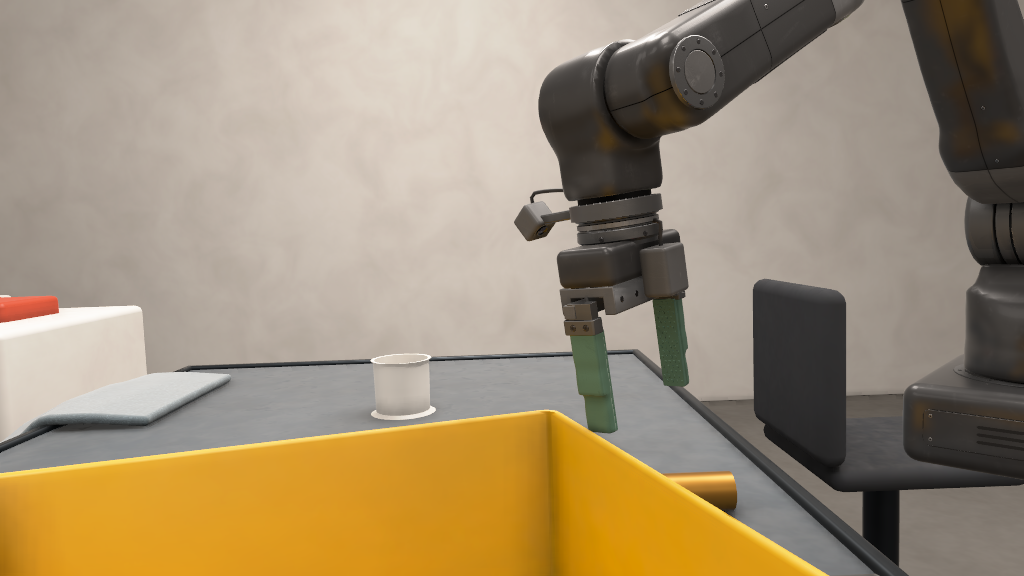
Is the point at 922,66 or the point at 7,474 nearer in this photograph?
the point at 7,474

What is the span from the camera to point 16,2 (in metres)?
4.317

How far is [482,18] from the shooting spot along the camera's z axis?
4.361 metres

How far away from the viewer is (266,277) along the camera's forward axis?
4.462m

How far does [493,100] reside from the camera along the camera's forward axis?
173.16 inches

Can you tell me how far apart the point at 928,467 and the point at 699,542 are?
5.289ft

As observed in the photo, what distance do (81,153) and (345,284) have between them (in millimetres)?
1832

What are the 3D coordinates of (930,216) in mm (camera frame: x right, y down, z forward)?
(2683, -458, 4488)

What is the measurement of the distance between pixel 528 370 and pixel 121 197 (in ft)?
12.438

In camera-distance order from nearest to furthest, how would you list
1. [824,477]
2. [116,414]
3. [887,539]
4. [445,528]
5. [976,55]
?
1. [445,528]
2. [976,55]
3. [116,414]
4. [824,477]
5. [887,539]

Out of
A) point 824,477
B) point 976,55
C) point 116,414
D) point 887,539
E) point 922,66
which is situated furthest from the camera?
point 887,539

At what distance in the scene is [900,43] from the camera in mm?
4405

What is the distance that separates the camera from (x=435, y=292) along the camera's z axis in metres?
4.483

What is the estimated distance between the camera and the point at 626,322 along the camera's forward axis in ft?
14.806

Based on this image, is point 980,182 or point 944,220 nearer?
point 980,182

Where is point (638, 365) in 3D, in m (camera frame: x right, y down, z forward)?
(0.304, 0.186, 1.683)

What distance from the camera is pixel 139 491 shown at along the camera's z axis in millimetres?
472

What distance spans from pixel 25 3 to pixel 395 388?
4.573 m

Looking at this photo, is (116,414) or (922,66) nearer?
(922,66)

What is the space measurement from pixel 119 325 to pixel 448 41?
9.740ft

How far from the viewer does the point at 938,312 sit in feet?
14.876

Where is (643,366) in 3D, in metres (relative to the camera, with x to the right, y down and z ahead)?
(0.313, 0.187, 1.669)

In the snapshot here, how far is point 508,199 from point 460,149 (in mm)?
436
